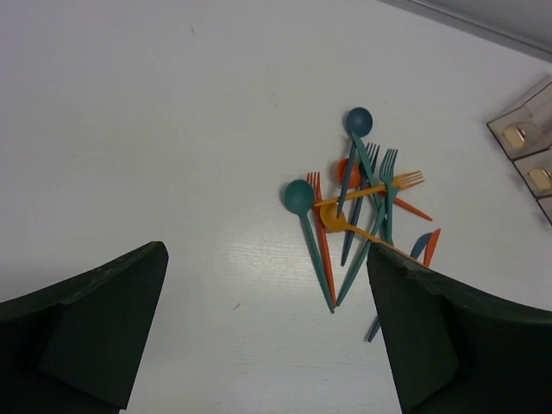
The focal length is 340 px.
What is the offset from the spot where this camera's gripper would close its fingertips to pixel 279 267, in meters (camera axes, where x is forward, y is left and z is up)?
(0.270, -0.007, -0.053)

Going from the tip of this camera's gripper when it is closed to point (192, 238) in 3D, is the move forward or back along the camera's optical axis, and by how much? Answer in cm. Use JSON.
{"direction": "forward", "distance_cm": 24.6}

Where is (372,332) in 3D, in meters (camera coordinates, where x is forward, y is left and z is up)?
(0.438, -0.123, -0.158)

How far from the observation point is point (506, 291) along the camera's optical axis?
1.713ft

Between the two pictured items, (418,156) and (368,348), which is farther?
(418,156)

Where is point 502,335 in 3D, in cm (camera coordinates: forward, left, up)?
(6.1, -4.1, -2.3)

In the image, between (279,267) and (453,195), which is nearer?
(279,267)

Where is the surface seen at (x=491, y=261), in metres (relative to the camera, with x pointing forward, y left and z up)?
(0.521, -0.333, -0.078)

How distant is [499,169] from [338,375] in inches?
16.91

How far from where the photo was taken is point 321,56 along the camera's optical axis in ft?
1.62

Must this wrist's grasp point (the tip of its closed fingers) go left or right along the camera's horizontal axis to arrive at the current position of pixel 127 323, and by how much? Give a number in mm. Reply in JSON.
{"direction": "left", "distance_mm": 44}

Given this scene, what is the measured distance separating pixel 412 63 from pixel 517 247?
1.132 ft

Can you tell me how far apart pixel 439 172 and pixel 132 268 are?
1.678 ft

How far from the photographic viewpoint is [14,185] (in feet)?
1.15

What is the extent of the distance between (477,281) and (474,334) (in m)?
0.52

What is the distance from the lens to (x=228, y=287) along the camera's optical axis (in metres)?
0.40

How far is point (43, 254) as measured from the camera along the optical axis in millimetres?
348

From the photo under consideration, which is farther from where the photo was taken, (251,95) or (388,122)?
(388,122)

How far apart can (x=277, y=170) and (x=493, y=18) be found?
0.54 metres

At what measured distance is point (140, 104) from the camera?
40.4 centimetres

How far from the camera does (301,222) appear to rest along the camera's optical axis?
43.9cm

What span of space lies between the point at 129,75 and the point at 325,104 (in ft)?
0.85

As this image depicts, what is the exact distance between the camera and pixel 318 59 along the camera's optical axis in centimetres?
49.2

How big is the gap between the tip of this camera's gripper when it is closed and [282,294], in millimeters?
279

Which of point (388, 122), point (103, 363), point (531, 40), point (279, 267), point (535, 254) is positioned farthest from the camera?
point (531, 40)

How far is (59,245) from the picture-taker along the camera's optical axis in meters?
0.35

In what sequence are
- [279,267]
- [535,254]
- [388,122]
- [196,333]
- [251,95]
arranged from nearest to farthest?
[196,333] < [279,267] < [251,95] < [388,122] < [535,254]
